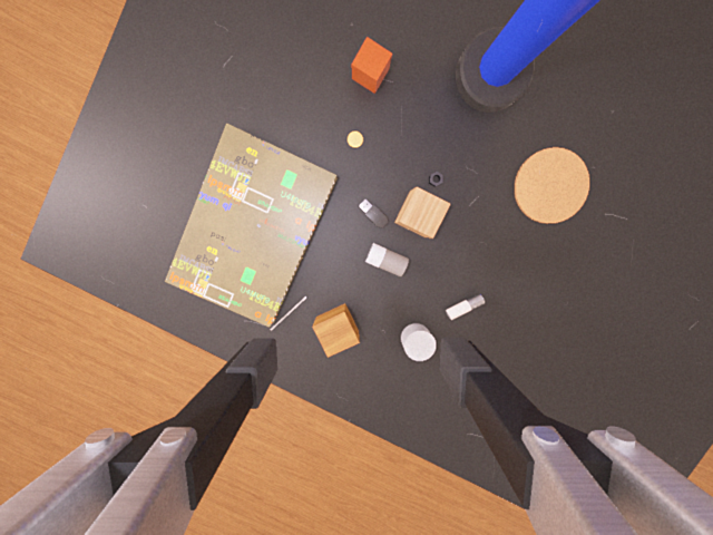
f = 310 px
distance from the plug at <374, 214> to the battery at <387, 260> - 6.2 cm.
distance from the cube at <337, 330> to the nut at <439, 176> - 23.5 cm.
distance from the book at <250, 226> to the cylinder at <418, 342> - 26.1 cm.
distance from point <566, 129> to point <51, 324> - 171.0 cm.
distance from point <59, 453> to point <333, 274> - 164.3 cm.
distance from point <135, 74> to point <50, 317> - 129.4 cm.
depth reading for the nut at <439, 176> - 39.5 cm.
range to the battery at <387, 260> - 38.8 cm.
